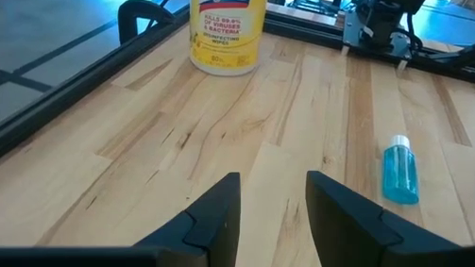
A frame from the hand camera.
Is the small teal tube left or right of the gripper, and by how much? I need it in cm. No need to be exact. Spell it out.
Right: fourteen centimetres.
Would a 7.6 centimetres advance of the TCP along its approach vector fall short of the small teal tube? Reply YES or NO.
YES.
